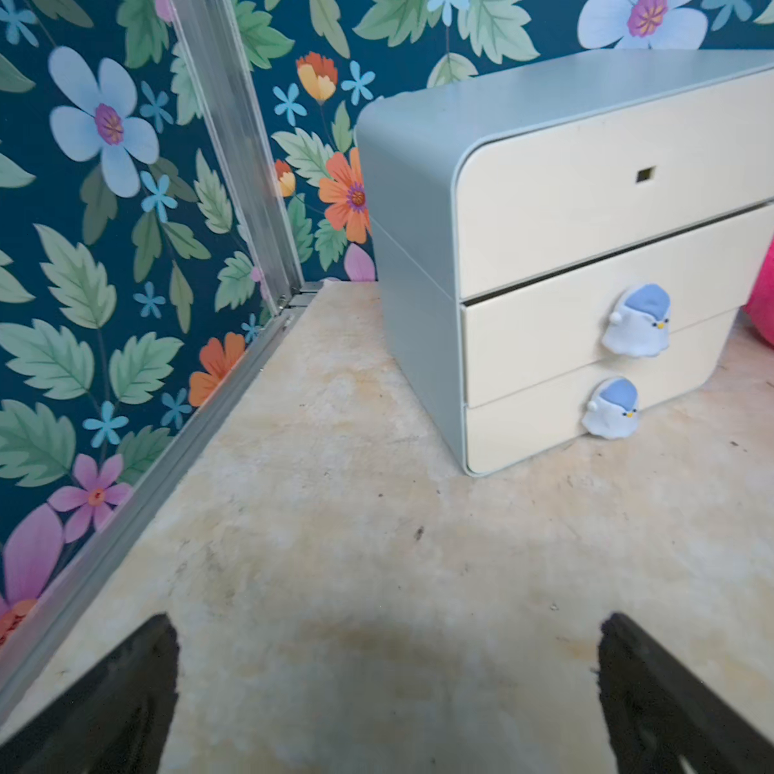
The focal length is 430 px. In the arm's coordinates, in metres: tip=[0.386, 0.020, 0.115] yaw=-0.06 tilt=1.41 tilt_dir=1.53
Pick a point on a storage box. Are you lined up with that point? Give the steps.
Storage box: at (585, 175)
Where the gripper would land if lowered vertically: below the picture
Error right in the picture ~ 0.078 m
Error up in the picture ~ 0.135 m
Picture right, in the arm's axes = (cos(yaw), sin(yaw)) = (cos(-0.06), sin(-0.06)) = (0.998, -0.060)
Picture up, in the arm's axes = (-sin(yaw), cos(yaw)) = (0.060, 0.998)
Move = error right * picture right + error up * picture up = 0.078 * (0.998, -0.060) + 0.135 * (0.060, 0.998) = (0.086, 0.130) m
Target = tip + move = (0.386, 0.020) + (0.086, 0.130) = (0.472, 0.150) m
Distance to move = sqrt(0.086**2 + 0.130**2) = 0.156 m
Lined up (within 0.02 m)? 0.156 >= 0.02, so no
